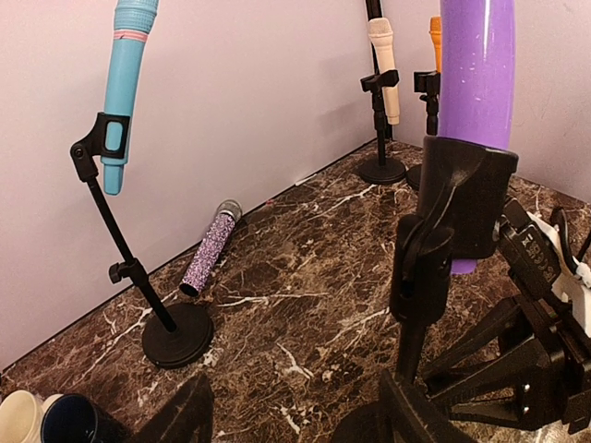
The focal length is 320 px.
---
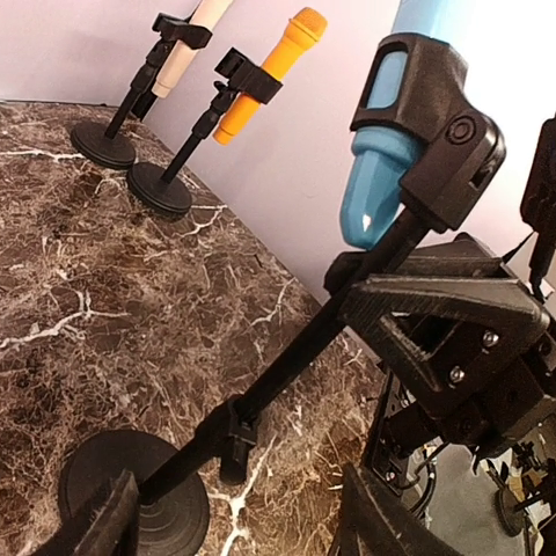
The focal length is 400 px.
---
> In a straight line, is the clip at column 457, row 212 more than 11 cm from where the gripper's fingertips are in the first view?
no
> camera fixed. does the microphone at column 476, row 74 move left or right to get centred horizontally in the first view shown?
left
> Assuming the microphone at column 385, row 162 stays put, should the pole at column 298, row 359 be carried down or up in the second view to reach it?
up
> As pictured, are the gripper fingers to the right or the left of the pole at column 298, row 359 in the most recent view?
left
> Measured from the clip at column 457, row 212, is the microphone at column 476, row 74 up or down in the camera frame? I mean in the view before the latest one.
up
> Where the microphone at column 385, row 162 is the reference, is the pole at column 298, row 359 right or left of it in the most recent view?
left
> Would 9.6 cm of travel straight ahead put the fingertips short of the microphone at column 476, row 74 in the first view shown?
no
